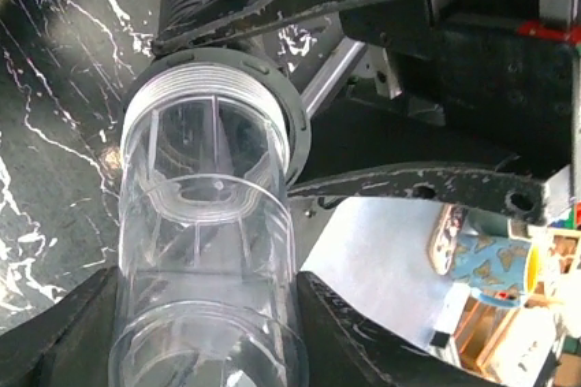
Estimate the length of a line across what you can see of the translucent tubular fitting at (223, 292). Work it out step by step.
Real span ≈ 4.1 cm
Edges: (120, 287), (292, 297)
Apparent span = √((292 - 120)² + (297 - 287)²) = 172 px
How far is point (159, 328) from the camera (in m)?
0.112
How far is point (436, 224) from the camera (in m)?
0.814
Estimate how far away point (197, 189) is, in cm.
13.7
